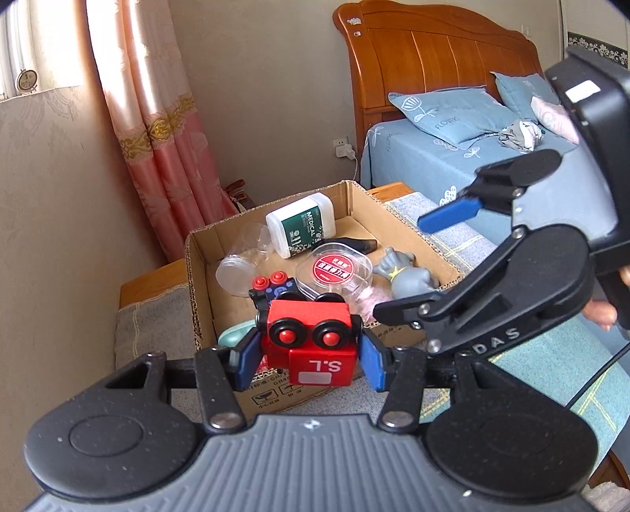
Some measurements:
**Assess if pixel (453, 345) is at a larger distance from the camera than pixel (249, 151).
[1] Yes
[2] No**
2

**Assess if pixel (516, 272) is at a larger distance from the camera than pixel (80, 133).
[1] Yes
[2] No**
2

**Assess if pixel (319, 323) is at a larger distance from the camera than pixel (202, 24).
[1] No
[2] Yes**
1

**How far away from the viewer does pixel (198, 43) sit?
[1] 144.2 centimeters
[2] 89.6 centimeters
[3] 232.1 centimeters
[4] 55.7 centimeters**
2

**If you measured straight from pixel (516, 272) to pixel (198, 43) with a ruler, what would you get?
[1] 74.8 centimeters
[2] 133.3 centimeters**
2

